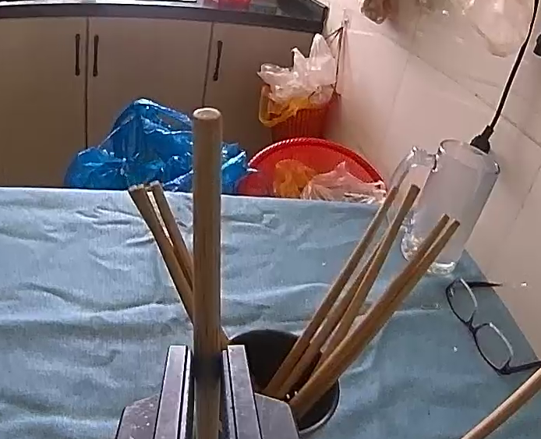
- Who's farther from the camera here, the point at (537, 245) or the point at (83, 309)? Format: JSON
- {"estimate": "point at (537, 245)"}
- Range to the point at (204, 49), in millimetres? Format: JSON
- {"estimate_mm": 1375}
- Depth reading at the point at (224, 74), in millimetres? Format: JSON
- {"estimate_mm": 1435}
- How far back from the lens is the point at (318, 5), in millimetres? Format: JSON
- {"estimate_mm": 1420}
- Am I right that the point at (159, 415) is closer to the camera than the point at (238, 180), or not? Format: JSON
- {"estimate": true}
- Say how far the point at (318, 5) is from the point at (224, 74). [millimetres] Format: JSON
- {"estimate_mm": 378}
